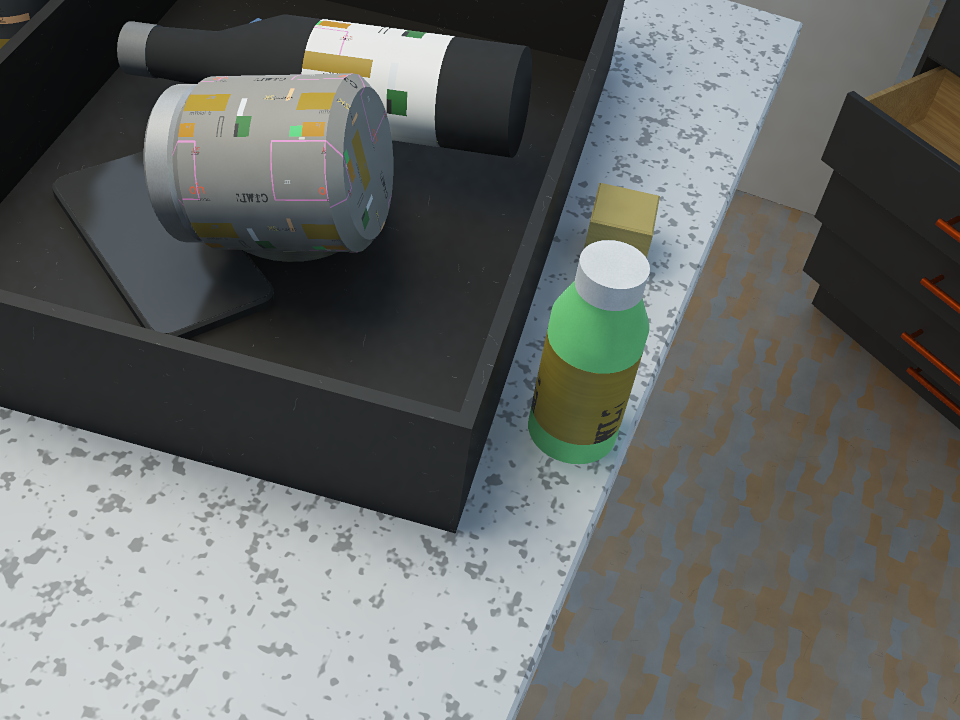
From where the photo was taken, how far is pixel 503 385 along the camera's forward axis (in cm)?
57.7

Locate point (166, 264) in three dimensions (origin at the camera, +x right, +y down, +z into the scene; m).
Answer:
(-0.163, -0.050, 0.602)

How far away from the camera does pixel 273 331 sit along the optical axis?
1.933 ft

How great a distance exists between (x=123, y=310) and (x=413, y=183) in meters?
0.186

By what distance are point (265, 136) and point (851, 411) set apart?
154.5 centimetres

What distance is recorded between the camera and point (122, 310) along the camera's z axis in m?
0.588

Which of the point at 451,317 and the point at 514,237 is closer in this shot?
the point at 451,317

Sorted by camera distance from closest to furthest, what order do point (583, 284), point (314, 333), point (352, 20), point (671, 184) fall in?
point (583, 284) → point (314, 333) → point (671, 184) → point (352, 20)

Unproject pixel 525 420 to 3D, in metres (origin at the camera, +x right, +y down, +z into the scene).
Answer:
(0.022, 0.030, 0.571)

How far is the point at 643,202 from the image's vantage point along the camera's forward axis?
640mm

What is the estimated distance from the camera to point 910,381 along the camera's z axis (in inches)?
75.19

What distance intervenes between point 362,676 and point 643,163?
0.384 m

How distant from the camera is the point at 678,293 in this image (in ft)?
2.113

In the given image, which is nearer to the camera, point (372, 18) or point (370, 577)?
point (370, 577)

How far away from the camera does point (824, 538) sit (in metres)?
1.703

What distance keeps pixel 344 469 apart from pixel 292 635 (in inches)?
2.93

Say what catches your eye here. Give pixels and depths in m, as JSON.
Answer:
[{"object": "phone", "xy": [155, 260], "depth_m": 0.603}, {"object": "bottle", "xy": [396, 63], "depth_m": 0.613}]

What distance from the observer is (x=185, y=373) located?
0.489 metres
